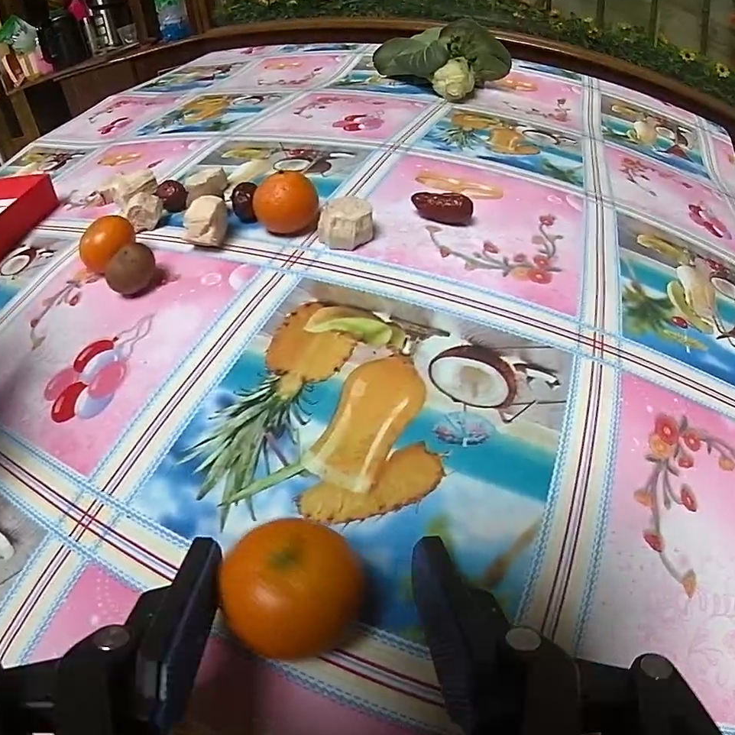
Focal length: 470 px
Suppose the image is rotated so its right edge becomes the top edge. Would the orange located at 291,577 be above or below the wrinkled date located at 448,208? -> below
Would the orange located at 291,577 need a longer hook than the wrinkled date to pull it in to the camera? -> no
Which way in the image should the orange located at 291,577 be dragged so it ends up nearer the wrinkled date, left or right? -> right
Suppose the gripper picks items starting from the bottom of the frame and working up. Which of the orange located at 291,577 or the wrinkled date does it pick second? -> the wrinkled date
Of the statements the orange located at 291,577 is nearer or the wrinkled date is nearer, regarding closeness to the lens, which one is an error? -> the wrinkled date is nearer
